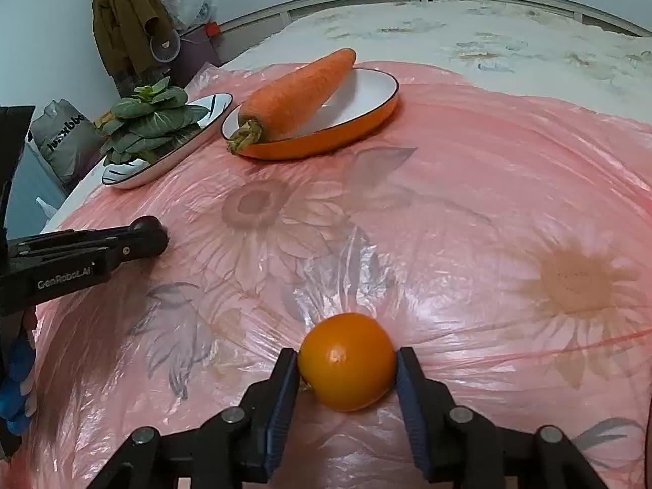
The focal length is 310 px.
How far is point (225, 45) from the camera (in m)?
1.51
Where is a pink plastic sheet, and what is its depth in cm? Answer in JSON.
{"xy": [535, 243], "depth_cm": 13.5}
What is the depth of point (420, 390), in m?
0.09
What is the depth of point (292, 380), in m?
0.10
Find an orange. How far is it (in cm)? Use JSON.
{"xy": [348, 359], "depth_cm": 10.0}
